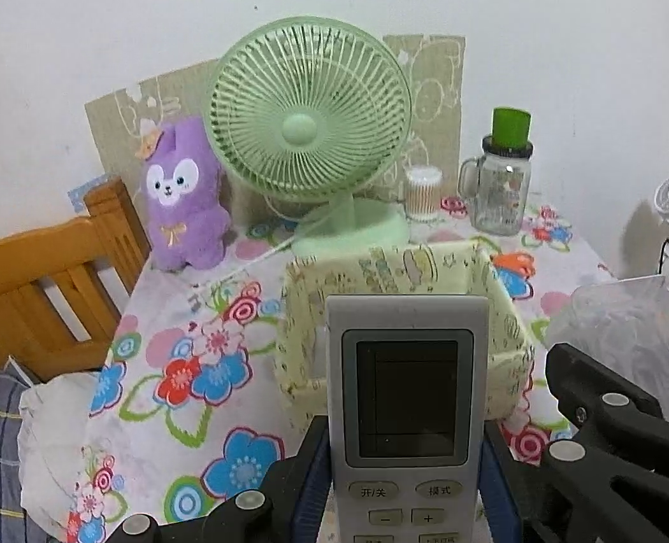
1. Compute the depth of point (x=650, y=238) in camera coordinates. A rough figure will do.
About 74 centimetres.
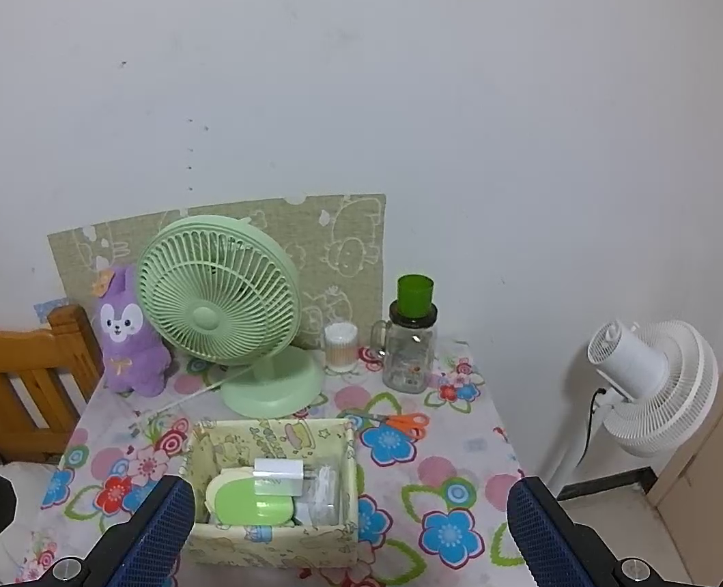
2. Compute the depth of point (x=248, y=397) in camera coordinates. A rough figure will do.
About 62 centimetres.
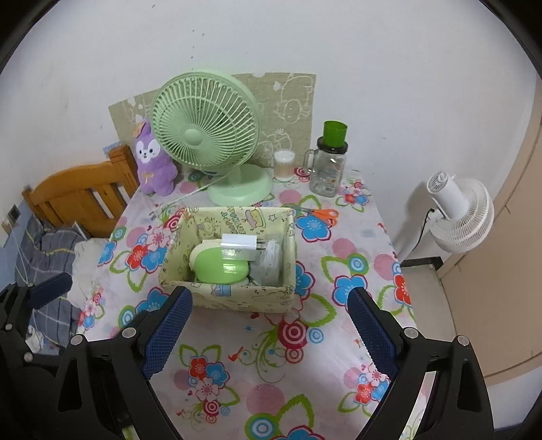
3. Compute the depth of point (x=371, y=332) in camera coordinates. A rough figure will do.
About 8 centimetres.
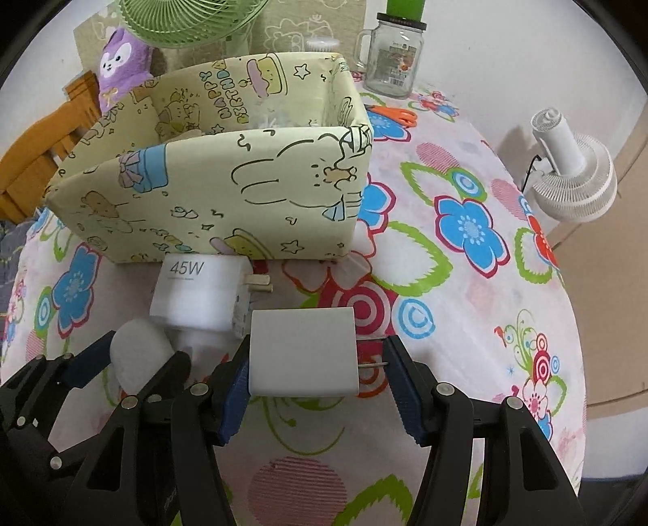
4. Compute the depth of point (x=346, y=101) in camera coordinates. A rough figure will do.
About 10 centimetres.
